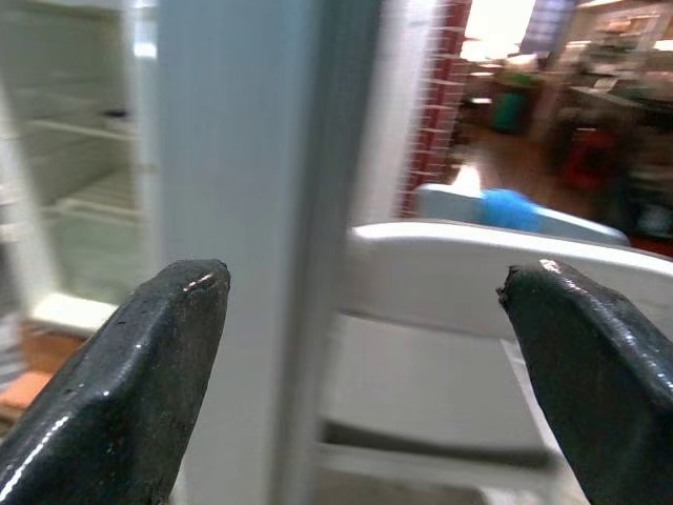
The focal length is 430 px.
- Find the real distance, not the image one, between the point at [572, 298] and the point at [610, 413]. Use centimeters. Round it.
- 2 cm
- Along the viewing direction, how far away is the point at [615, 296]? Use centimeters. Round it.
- 8 cm
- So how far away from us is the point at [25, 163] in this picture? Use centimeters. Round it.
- 83 cm
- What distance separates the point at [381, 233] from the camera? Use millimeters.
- 351 mm
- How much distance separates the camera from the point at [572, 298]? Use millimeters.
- 77 mm
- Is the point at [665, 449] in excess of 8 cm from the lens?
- no
